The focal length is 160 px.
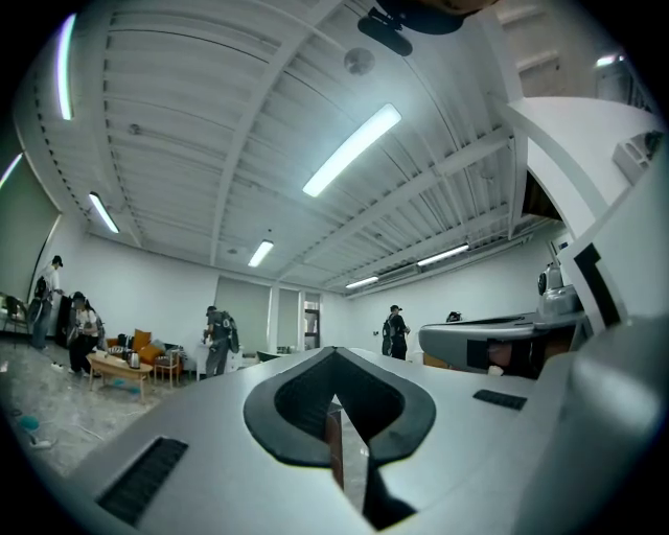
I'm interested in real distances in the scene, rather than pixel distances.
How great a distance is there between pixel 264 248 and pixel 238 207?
0.805 meters

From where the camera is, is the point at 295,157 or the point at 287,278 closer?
the point at 295,157

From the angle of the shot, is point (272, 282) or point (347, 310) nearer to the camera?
point (272, 282)

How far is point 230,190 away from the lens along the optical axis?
1780mm

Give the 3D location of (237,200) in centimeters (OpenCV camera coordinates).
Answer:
(-138.7, -98.4, 195.5)

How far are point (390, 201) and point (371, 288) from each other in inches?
147.94

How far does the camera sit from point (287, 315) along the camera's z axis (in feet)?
15.728

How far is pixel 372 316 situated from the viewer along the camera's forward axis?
18.009 ft

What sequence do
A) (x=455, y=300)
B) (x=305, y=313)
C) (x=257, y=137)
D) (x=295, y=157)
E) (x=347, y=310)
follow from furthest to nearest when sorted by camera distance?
(x=347, y=310)
(x=305, y=313)
(x=455, y=300)
(x=295, y=157)
(x=257, y=137)

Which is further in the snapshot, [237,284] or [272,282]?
[272,282]

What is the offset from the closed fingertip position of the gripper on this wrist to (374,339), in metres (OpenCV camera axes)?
(1.415, 2.455, 5.111)

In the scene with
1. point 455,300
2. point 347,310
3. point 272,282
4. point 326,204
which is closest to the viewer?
point 326,204

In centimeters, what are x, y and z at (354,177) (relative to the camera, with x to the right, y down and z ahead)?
(25.2, -113.3, 178.3)

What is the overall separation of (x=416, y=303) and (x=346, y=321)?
2818 mm

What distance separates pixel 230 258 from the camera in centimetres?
359.1

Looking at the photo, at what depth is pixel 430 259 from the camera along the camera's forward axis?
3.210m

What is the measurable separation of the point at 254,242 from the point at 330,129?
2.575m

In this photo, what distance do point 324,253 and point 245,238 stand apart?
1740 mm

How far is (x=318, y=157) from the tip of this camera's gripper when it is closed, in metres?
1.899

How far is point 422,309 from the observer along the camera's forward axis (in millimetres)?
4287

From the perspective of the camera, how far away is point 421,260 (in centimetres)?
336.3

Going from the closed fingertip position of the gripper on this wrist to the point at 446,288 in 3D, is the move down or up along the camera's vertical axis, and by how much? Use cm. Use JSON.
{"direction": "down", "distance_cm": 53.0}

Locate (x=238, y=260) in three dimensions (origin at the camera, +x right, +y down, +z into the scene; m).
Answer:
(-2.490, -0.202, 3.740)

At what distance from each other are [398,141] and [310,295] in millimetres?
5144

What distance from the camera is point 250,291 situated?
4.207m

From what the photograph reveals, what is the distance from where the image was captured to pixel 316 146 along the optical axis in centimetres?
139.2

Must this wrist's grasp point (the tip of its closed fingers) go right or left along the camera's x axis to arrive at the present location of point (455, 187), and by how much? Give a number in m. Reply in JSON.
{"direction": "right", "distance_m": 1.761}
